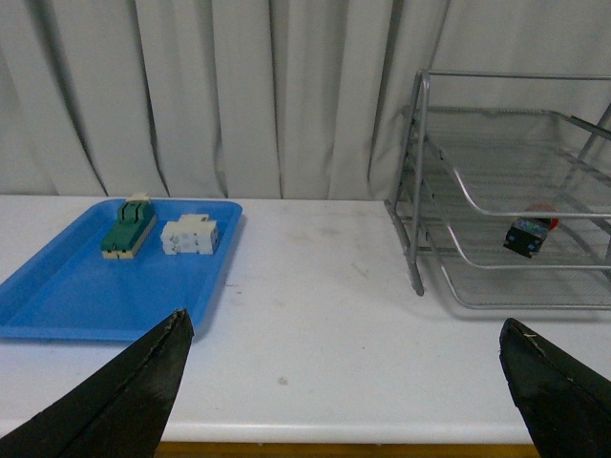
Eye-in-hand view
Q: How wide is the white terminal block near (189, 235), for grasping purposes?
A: Close to 8.4cm.
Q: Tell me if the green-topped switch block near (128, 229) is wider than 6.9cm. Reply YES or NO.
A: NO
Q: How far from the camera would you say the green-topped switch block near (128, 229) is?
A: About 59.4cm from the camera.
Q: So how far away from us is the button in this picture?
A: About 49.0cm from the camera.
